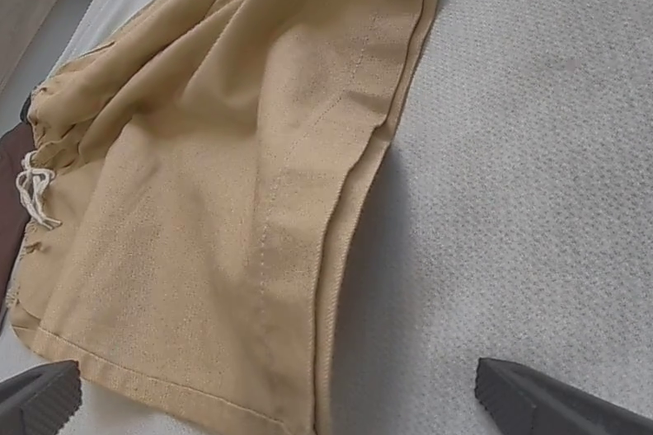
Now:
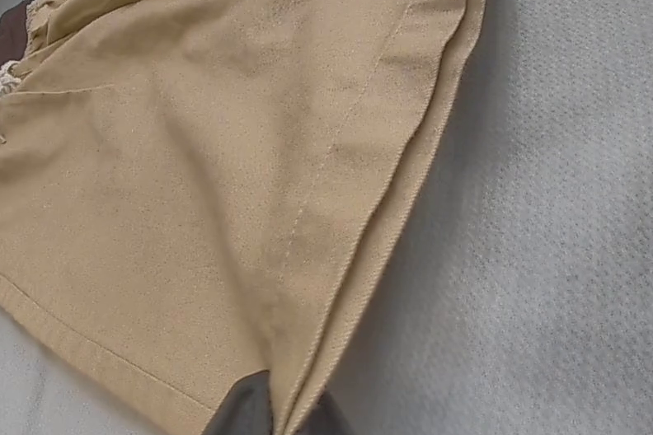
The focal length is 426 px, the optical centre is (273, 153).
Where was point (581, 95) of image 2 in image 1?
[588, 340]
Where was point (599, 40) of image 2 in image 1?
[611, 258]
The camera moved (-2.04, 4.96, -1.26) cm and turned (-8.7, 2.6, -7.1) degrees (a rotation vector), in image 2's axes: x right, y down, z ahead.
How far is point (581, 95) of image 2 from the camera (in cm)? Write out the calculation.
In image 1: (588, 340)
Lens distortion: too large to triangulate
Depth by eye ≈ 9.3 cm
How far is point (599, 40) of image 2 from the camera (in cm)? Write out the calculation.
In image 1: (611, 258)
Lens distortion: too large to triangulate
Depth by eye ≈ 9.5 cm
